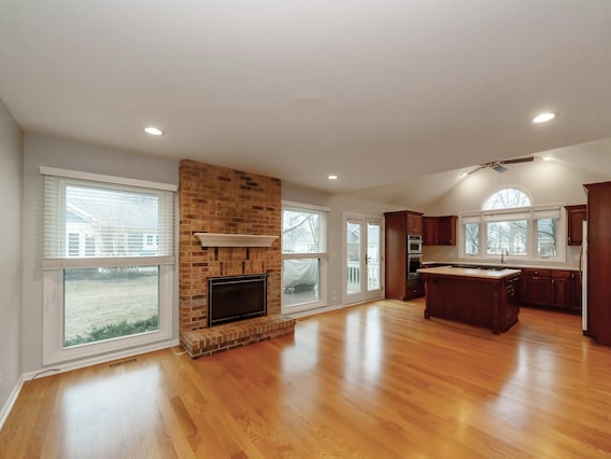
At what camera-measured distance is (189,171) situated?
11.8 ft

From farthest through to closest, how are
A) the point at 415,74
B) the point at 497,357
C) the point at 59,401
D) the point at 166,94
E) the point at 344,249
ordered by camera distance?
the point at 344,249 > the point at 497,357 > the point at 59,401 > the point at 166,94 > the point at 415,74

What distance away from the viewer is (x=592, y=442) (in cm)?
174

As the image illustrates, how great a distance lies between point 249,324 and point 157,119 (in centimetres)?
267

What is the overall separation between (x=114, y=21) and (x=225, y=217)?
8.91ft

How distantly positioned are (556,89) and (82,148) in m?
4.28

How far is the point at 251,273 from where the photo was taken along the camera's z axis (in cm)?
419

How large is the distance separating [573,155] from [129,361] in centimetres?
759

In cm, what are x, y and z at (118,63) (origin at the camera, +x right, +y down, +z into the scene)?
(-109, -98, 167)

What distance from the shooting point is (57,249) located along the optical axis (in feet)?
9.55

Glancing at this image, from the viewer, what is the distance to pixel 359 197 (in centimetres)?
603

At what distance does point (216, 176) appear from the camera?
12.6 feet

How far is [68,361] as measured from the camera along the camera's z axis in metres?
2.96

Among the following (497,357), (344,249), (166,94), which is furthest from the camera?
(344,249)

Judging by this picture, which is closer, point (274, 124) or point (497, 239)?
point (274, 124)

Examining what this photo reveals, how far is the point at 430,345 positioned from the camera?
138 inches

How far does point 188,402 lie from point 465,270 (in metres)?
4.39

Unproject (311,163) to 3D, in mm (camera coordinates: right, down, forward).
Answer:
(88, -866, 3601)

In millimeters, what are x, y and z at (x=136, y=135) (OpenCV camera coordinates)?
(-1665, -930, 2800)

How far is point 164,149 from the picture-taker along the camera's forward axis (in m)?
3.21

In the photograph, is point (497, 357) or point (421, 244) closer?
point (497, 357)

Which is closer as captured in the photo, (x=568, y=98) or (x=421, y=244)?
(x=568, y=98)

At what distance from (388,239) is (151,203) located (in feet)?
16.6
